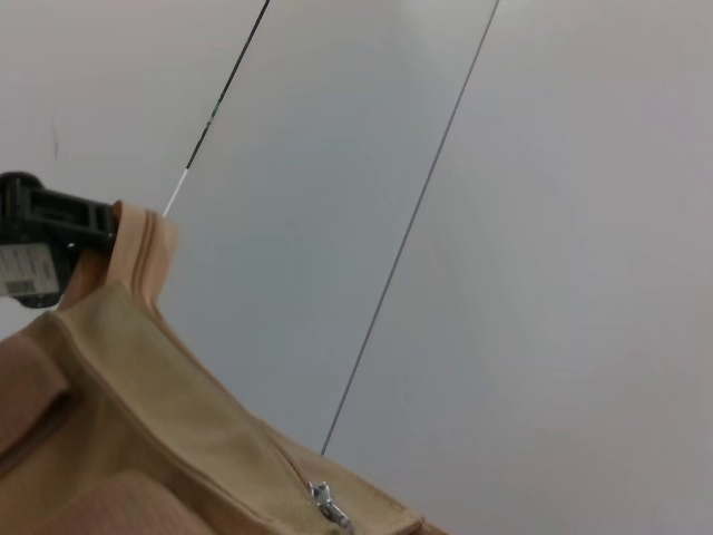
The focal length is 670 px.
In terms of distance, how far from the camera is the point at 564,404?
0.556 m

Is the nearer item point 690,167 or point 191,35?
point 690,167

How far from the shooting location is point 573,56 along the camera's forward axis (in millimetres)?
673

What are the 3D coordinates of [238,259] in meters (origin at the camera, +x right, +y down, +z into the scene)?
(-0.153, -0.012, 0.827)

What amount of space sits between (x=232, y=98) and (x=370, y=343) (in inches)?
18.16

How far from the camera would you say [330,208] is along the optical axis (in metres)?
0.775

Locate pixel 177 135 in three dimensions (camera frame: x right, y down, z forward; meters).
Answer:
(-0.252, -0.181, 0.918)

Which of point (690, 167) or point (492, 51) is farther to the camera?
point (492, 51)

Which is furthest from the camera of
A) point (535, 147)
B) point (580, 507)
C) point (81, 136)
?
point (81, 136)

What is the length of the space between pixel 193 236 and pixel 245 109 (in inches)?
7.56

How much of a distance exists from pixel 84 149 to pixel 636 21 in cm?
63.5

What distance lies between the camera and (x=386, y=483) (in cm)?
61.5

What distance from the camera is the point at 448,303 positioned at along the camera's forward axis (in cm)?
64.8

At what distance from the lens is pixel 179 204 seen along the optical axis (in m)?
0.929

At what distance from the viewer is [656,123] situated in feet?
1.967

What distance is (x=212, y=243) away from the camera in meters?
0.865

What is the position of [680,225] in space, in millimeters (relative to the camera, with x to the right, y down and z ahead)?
(259, -35, 557)

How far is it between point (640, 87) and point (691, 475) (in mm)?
339

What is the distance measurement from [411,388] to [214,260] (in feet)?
1.119

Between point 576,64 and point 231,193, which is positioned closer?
point 576,64

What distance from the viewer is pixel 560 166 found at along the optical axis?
636mm

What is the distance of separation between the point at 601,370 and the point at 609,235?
11.8cm

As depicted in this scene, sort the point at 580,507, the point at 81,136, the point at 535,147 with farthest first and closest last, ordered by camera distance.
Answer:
the point at 81,136 → the point at 535,147 → the point at 580,507
